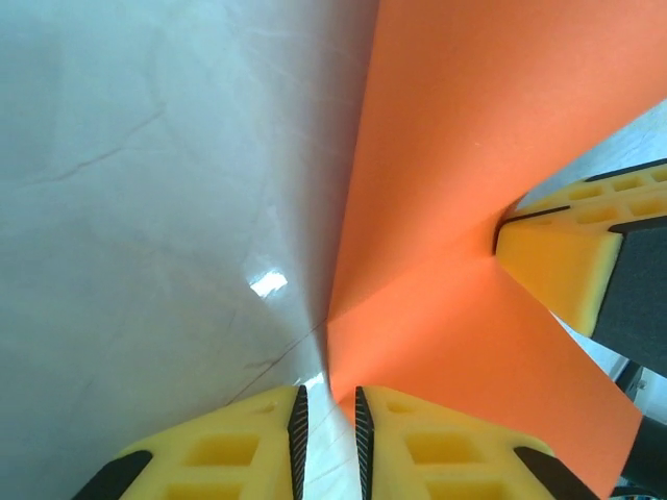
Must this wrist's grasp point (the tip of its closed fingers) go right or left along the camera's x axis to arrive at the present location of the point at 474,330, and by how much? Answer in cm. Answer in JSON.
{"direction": "right", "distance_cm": 5.1}

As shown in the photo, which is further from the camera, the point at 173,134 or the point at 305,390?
the point at 305,390

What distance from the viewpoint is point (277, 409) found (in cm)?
7.7

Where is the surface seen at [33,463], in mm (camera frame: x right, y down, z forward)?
(-44, 32, 61)

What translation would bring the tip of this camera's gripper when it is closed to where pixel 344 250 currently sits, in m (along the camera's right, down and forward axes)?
(0.003, -0.035, 0.001)

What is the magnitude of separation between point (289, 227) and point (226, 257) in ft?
0.047

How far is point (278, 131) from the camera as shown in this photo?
0.245 feet

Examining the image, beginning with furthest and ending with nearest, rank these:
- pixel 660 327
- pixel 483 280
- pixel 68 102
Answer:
pixel 483 280, pixel 660 327, pixel 68 102

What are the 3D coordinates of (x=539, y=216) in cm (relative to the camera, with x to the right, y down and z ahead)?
(7.0, -1.2, 13.4)

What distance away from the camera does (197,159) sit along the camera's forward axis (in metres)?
0.066

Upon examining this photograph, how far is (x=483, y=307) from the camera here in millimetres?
147

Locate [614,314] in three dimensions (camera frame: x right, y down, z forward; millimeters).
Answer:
(83, 18, 117)

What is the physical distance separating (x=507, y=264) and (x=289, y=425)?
0.101m

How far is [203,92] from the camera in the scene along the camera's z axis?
64mm

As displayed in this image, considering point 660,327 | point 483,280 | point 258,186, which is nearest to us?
point 258,186

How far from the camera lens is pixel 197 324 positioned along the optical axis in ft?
0.242

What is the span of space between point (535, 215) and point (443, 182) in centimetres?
6.0

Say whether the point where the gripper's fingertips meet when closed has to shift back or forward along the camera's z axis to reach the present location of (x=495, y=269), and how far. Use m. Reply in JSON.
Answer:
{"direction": "forward", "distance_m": 0.057}

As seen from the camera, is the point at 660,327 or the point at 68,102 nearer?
the point at 68,102

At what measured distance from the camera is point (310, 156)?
81mm

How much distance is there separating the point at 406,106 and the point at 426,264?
0.149 ft

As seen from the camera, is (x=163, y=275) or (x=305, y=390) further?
(x=305, y=390)

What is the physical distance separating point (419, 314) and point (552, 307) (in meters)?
0.044

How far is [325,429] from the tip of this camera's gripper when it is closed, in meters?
0.019

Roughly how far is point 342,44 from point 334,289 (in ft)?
0.169

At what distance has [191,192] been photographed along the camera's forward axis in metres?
0.067

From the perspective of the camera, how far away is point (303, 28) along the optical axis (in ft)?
0.238
